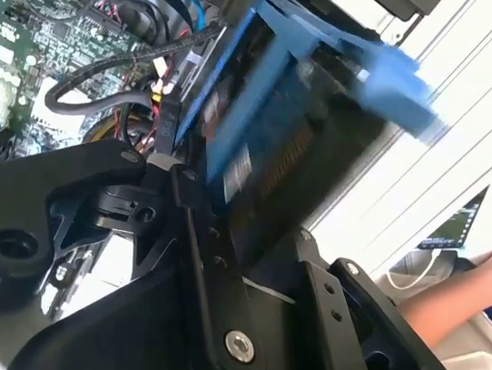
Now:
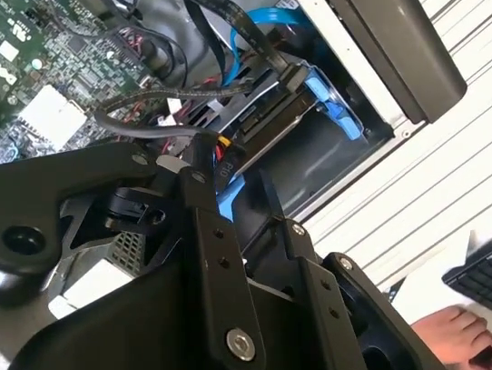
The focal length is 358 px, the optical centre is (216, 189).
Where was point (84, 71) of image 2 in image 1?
[76, 55]
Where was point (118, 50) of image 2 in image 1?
[99, 25]
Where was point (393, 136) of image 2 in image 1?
[381, 43]
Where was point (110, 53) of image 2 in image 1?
[93, 30]
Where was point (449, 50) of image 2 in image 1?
out of view
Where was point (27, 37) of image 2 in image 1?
[16, 36]
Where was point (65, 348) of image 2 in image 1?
on the gripper
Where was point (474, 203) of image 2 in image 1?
out of view
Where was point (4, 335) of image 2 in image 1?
on the gripper
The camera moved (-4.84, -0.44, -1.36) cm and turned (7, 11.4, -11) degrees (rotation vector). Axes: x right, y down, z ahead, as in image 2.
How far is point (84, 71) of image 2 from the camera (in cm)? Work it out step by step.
In image 1: (76, 55)
Lens distortion: small
With the camera's turn undone = (76, 55) rotated by (-7, -11.4, 11) degrees = (22, 61)
Disparity in x = 22 - 84 = -62 px
Pixels from centre = 22 - 216 = -194 px
Depth = (focal length * move right - pixels from centre * move ahead) / disparity = (358 * (-4.84) - (-194) * (-1.36)) / (-62) = (-1732.72 - 263.84) / (-62) = -1996.56 / (-62) = 32.2 cm
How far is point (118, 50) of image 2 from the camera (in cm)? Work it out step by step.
In image 1: (99, 25)
Lens distortion: small
With the camera's turn undone = (99, 25) rotated by (-7, -11.4, 11) degrees = (54, 38)
Disparity in x = 54 - 118 = -64 px
Pixels from centre = 54 - 216 = -162 px
Depth = (focal length * move right - pixels from centre * move ahead) / disparity = (358 * (-4.84) - (-162) * (-1.36)) / (-64) = (-1732.72 - 220.32) / (-64) = -1953.04 / (-64) = 30.5 cm
